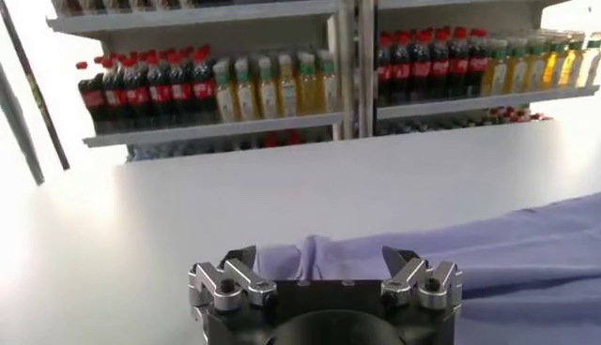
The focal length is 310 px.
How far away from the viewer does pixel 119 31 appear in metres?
1.233

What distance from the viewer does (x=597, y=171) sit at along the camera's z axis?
40.3cm

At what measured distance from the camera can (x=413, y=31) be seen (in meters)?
1.237

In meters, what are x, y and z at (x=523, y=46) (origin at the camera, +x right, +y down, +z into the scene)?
(0.790, -0.464, 1.085)

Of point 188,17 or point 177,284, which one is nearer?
point 177,284

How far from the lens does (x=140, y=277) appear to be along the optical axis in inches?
11.01

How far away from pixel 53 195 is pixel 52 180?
0.237 feet

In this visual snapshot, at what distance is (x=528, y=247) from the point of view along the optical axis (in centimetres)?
27.4

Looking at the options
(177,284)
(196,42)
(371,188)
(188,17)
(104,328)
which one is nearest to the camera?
(104,328)

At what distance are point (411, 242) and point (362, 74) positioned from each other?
2.472ft

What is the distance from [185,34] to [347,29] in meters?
0.687

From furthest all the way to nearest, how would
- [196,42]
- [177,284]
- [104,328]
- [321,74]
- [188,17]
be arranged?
[196,42]
[321,74]
[188,17]
[177,284]
[104,328]

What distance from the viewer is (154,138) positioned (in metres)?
1.052

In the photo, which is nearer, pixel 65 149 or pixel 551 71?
pixel 65 149

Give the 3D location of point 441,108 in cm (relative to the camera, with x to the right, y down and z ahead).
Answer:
(51.3, -25.1, 111.9)

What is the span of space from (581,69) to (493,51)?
1.196ft

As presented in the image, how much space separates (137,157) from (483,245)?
1306 millimetres

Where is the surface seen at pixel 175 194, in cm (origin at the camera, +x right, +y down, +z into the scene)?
(-17.4, 2.4, 42.9)

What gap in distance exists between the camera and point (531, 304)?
215 mm

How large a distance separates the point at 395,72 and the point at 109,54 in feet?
3.721

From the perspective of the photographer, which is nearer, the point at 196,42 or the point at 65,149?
the point at 65,149

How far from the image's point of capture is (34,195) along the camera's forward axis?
458 millimetres

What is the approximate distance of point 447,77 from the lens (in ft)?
3.657
